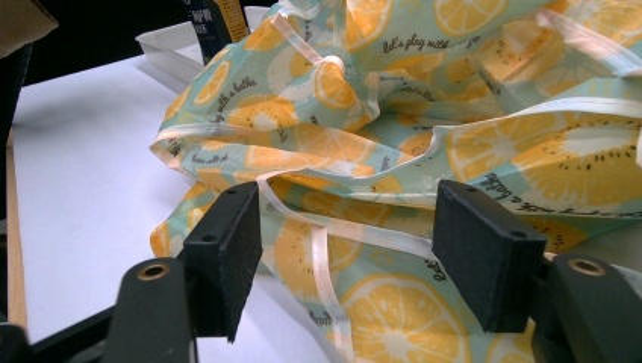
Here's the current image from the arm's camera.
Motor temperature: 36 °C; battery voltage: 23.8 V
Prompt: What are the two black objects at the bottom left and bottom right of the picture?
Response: They are the fingers of the gripper.

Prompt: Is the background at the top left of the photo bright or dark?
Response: The background at the top left is dark.

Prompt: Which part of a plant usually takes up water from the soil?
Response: The roots usually take up water from the soil.

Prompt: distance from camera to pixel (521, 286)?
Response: 67 mm.

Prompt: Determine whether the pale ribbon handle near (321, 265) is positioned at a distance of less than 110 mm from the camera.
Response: Nope.

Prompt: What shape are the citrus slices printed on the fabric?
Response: The printed citrus slices are round.

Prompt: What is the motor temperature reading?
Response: The motor temperature is 36 °C.

